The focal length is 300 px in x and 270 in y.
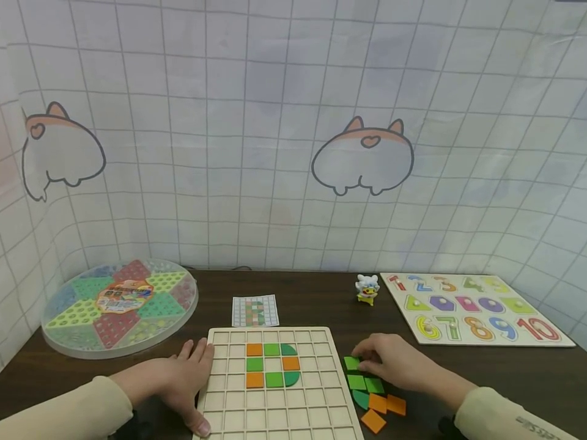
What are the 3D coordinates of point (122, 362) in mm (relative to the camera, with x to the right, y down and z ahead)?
(-285, 263, 488)

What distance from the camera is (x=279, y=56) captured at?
1.718ft

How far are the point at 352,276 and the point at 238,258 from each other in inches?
11.37

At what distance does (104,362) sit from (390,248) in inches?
25.26

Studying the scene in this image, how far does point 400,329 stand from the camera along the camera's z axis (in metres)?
0.611

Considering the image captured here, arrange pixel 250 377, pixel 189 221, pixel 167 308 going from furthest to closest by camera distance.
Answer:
1. pixel 189 221
2. pixel 167 308
3. pixel 250 377

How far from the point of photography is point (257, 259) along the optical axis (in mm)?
756

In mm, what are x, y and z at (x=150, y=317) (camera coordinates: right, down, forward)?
(-268, 203, 553)

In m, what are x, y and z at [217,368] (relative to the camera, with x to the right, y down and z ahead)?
(-0.123, 0.265, 0.483)

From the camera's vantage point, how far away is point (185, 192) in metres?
0.639

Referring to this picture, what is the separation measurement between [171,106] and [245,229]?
0.323m

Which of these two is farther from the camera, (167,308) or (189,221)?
(189,221)

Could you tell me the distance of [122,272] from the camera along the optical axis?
66.7 centimetres

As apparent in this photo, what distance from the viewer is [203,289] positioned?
0.661m

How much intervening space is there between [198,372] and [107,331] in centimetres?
23.1

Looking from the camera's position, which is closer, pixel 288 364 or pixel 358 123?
pixel 288 364

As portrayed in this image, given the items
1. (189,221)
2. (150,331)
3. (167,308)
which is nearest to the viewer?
(150,331)

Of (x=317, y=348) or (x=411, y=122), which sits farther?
(x=411, y=122)

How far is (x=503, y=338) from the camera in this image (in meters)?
0.612

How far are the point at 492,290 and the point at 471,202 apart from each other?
9.36 inches

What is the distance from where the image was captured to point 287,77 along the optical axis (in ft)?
1.780

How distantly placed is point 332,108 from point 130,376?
55.7 centimetres

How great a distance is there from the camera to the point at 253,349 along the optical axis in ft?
1.707
